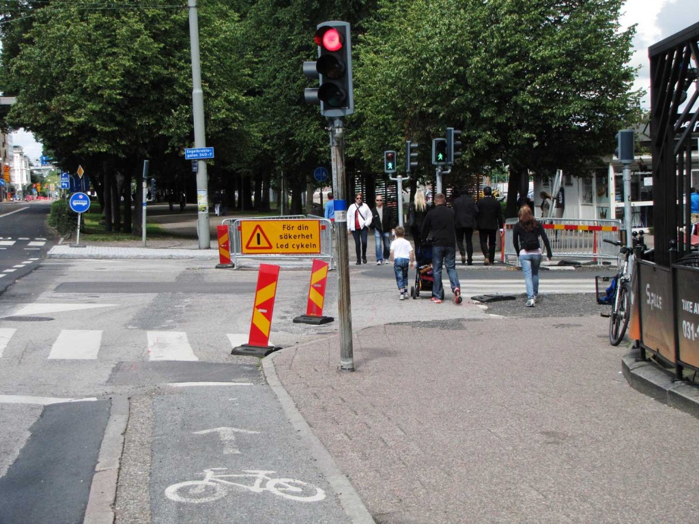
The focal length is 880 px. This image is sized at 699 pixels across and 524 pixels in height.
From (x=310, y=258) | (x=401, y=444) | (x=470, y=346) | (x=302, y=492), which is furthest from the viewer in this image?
(x=310, y=258)

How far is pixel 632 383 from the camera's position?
7938mm

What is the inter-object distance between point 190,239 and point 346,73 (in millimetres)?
25417

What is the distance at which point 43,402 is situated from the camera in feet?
25.5

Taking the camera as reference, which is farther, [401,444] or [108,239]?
[108,239]

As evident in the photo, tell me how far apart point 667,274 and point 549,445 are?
2331 mm

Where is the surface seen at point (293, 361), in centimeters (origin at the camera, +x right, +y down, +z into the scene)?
(-60, 109, 955)

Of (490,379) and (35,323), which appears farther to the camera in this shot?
(35,323)

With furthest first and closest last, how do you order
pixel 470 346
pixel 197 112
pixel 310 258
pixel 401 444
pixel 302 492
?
pixel 197 112 → pixel 310 258 → pixel 470 346 → pixel 401 444 → pixel 302 492

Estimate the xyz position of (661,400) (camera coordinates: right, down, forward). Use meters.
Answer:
(2.57, 1.14, 7.24)

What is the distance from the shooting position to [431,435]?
249 inches

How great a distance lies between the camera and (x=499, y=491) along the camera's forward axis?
5023 millimetres

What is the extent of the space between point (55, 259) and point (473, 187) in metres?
28.7

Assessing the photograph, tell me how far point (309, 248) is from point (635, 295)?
12.2m

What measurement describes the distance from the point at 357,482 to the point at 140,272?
1549 centimetres

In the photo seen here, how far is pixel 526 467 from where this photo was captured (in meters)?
5.48

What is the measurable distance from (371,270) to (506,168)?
13809mm

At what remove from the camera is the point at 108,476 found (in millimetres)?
5391

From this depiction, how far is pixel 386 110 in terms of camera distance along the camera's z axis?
1245 inches

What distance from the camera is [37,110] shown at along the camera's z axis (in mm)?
29547

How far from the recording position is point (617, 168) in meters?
28.8

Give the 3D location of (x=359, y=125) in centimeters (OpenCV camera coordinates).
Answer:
(42, -574, 3703)
